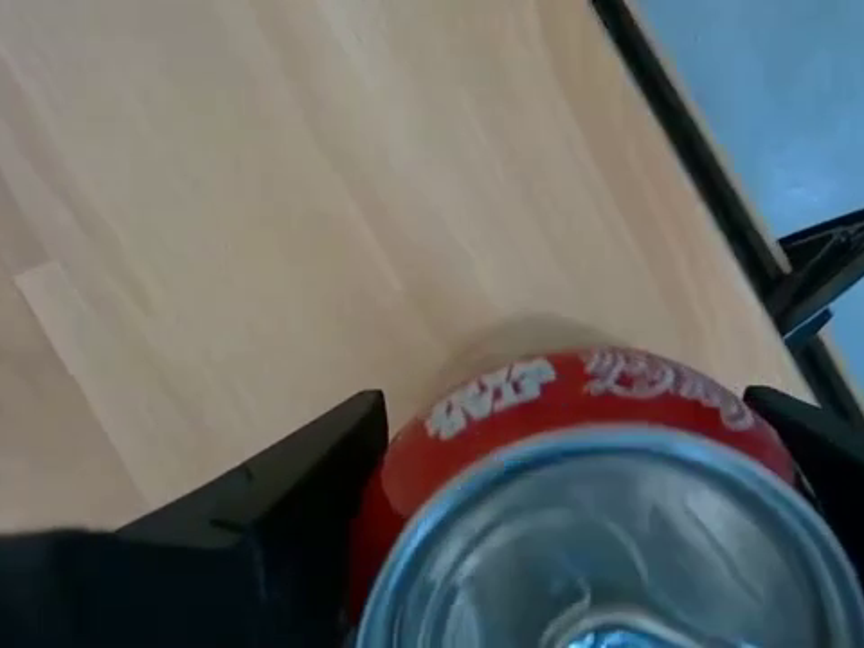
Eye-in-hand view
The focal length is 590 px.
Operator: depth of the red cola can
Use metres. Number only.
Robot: 0.071
